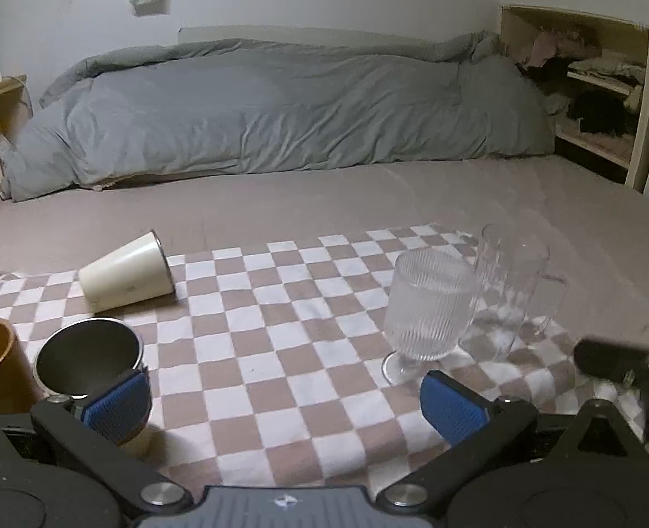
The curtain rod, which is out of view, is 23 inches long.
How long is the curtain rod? 23 inches
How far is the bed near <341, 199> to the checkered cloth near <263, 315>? The distance is about 22.5in.
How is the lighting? The lighting is dim and fairly flat, with a slightly grainy image.
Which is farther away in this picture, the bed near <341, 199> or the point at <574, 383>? The bed near <341, 199> is further away.
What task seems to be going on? A gripper seems to be handling or arranging cups and glasses.
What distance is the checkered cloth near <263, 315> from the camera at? It's roughly 18.3in from the lens.
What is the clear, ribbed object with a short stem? It is a ribbed drinking glass with a foot.
